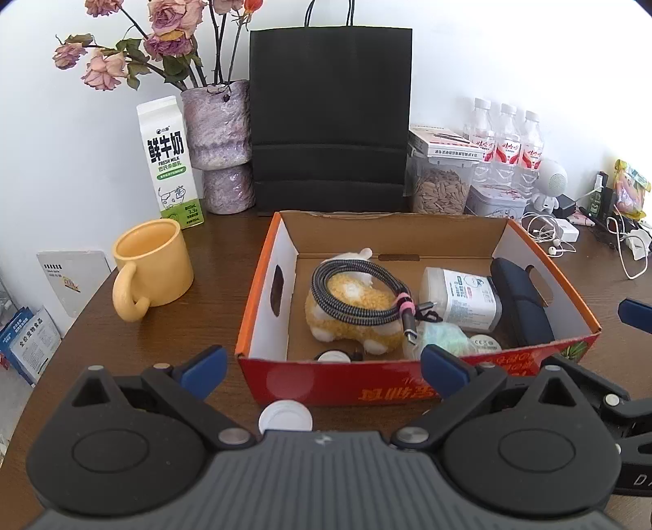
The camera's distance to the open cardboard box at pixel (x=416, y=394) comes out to 0.22 m.
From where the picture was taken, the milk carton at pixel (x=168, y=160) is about 0.42 m away.
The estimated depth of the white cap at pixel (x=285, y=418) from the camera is 0.21 m.
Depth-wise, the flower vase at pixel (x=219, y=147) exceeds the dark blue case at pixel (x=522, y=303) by 0.19 m.
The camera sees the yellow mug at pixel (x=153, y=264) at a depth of 0.31 m.
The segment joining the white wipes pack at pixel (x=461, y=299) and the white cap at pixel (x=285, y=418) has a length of 0.20 m.
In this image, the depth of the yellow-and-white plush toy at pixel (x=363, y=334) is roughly 0.26 m.
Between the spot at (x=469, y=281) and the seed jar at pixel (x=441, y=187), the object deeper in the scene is the seed jar at pixel (x=441, y=187).
